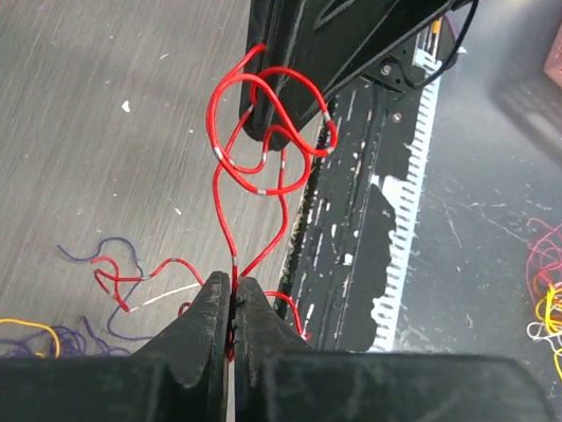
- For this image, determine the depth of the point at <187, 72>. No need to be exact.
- 44 centimeters.
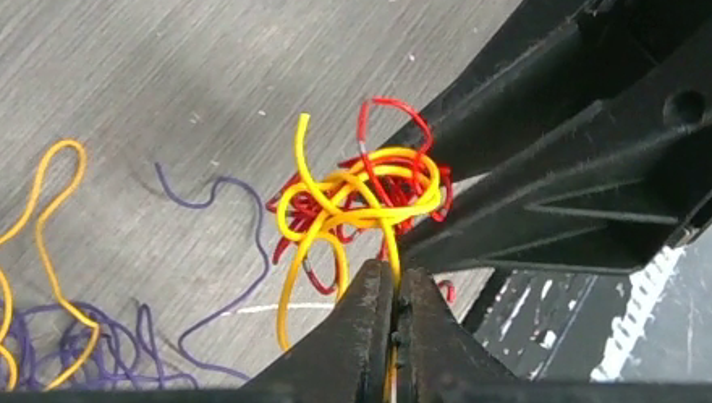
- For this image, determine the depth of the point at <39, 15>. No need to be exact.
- 30 centimeters.
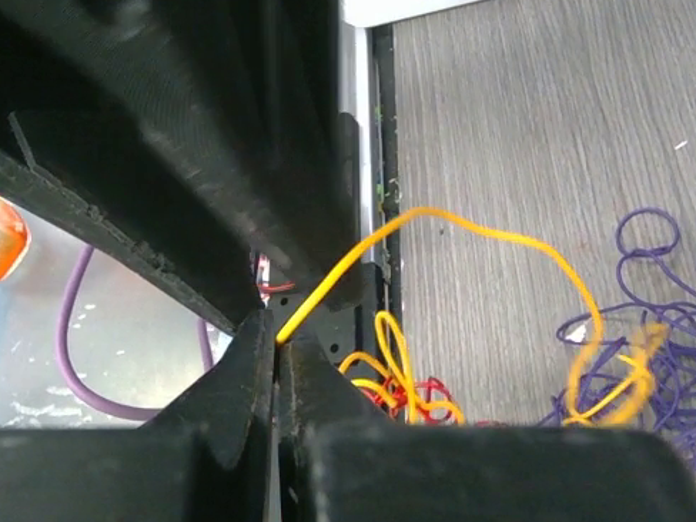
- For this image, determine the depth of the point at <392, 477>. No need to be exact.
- 3 centimeters.
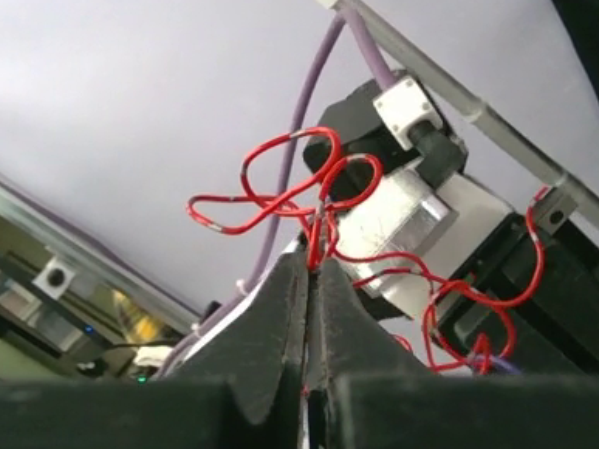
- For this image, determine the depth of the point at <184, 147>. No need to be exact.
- 80 centimeters.
